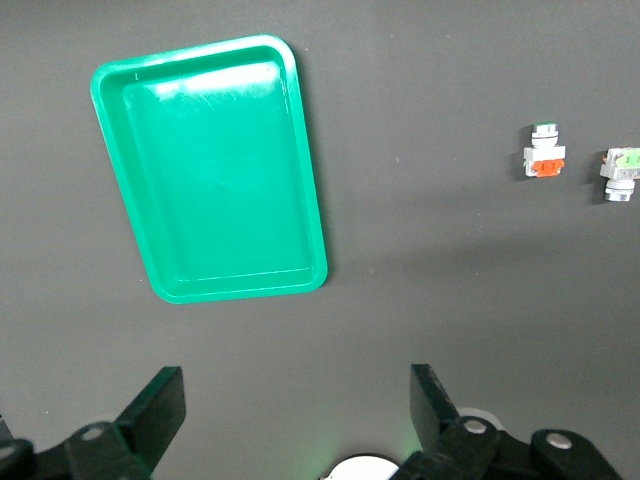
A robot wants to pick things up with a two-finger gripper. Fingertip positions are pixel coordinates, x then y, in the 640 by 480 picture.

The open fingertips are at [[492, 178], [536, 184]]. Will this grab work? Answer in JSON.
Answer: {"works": false, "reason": "misses"}

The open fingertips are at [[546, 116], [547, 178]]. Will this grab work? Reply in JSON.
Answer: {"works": true}

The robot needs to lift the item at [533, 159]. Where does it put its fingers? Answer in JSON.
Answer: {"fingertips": [[516, 151], [566, 148]]}

